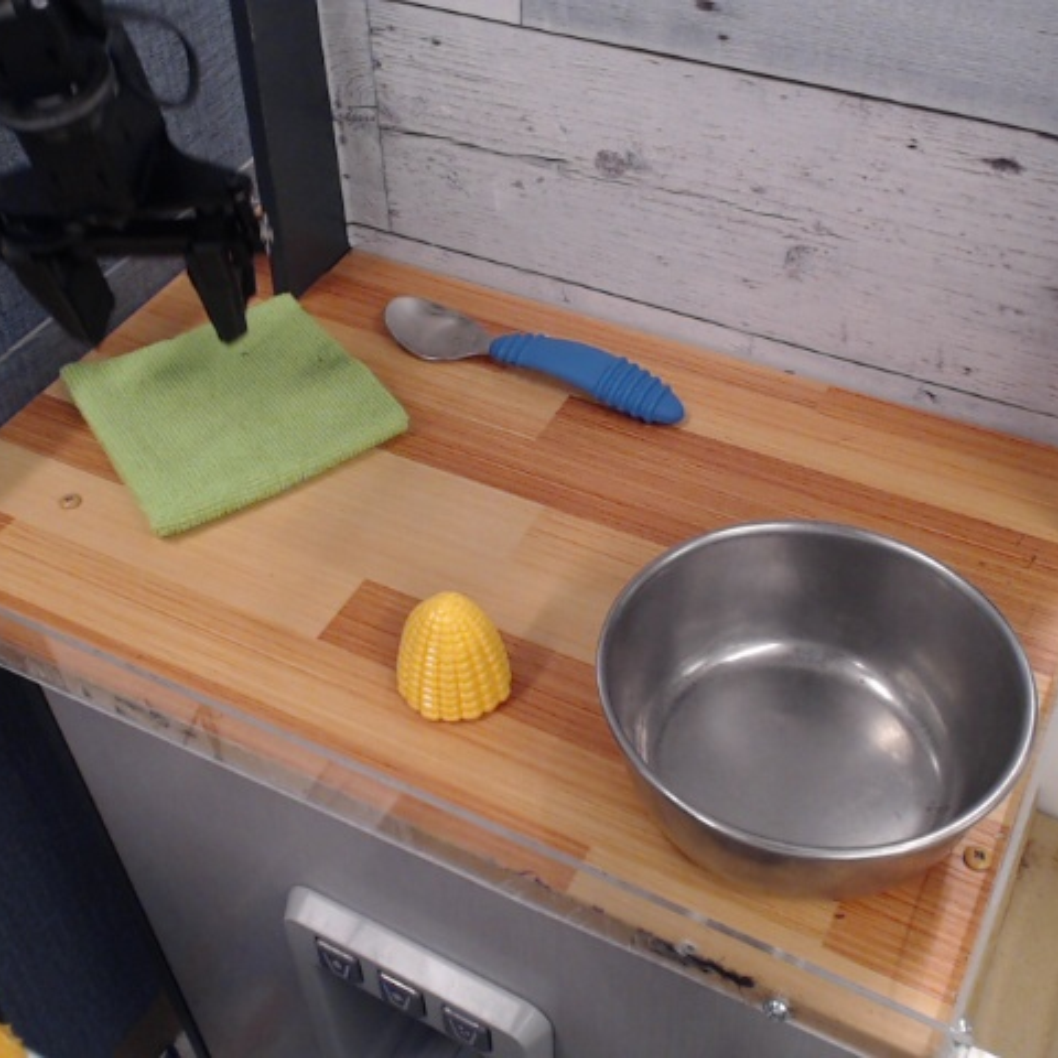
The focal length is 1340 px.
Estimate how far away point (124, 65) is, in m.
0.439
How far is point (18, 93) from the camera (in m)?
0.407
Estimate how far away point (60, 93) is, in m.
0.410
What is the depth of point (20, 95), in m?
0.408
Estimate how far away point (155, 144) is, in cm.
46.3
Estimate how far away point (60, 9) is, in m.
0.394
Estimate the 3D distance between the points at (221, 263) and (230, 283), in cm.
1.0
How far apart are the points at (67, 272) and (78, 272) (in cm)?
0.9
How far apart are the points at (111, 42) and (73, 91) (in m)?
0.029
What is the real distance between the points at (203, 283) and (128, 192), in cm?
4.1
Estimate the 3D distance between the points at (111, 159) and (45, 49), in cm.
4.2
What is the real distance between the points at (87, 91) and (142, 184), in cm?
4.5
